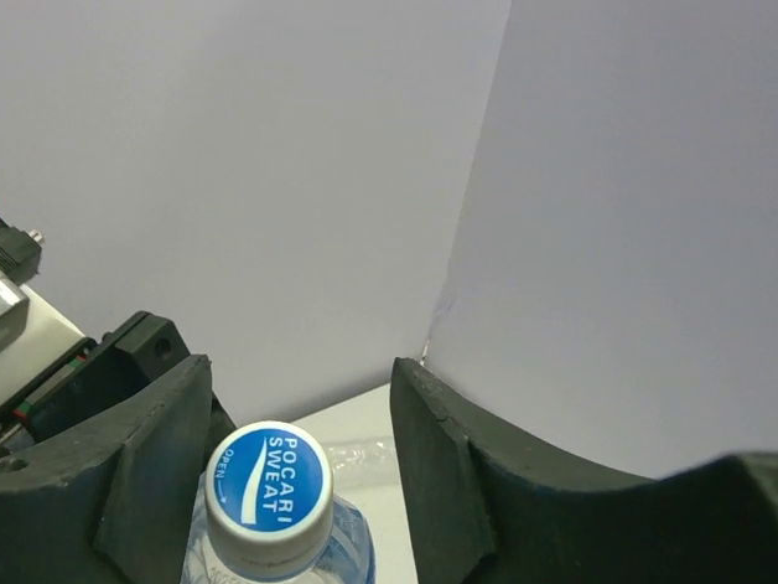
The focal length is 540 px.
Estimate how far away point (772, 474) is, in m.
0.033
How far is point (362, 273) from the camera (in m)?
0.842
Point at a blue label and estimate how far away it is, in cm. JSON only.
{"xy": [268, 465], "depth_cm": 12.4}
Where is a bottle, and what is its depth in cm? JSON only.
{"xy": [279, 533], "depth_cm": 11.5}
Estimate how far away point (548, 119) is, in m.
0.734
